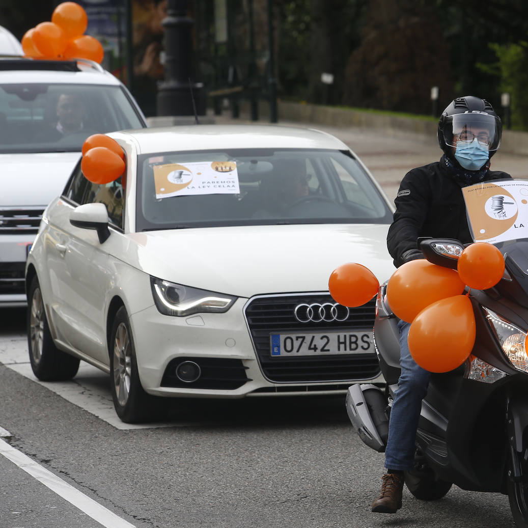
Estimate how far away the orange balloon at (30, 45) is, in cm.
2751.6
